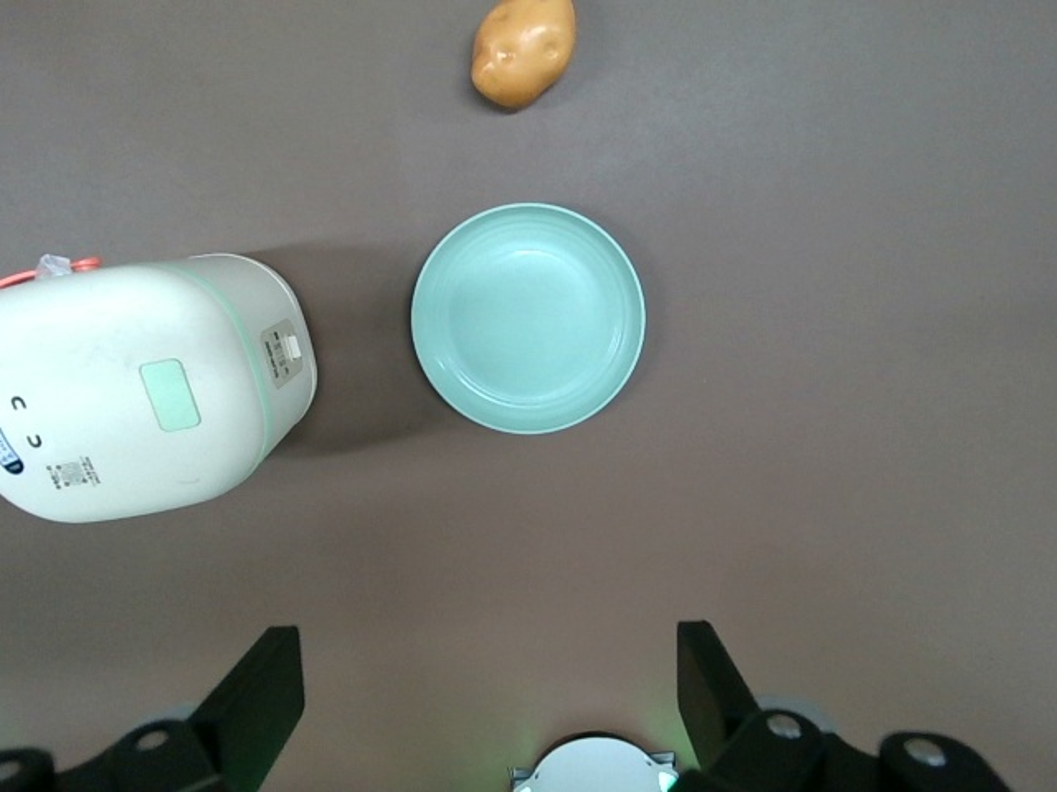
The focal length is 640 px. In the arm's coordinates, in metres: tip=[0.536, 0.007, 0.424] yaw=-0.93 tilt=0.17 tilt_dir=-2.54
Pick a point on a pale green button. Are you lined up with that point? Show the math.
Pale green button: at (162, 378)
Going straight down, the gripper lands at: (528, 315)
Error right in the image ≈ -0.221 m
Error up in the image ≈ -0.001 m
Image right, in the arm's axes = (cos(yaw), sin(yaw)) = (cos(-0.93), sin(-0.93)) = (0.598, -0.802)
Image up, in the arm's axes = (-sin(yaw), cos(yaw)) = (0.802, 0.598)
Move = error right × image right + error up × image up = -0.221 × (0.598, -0.802) + (-0.001) × (0.802, 0.598) = (-0.133, 0.177) m
New position = tip + move = (0.536, 0.007) + (-0.133, 0.177) = (0.403, 0.184) m
Length of the move = √((-0.133)² + 0.177²) = 0.221 m
Lined up (within 0.02 m)? 0.221 ≥ 0.02, so no
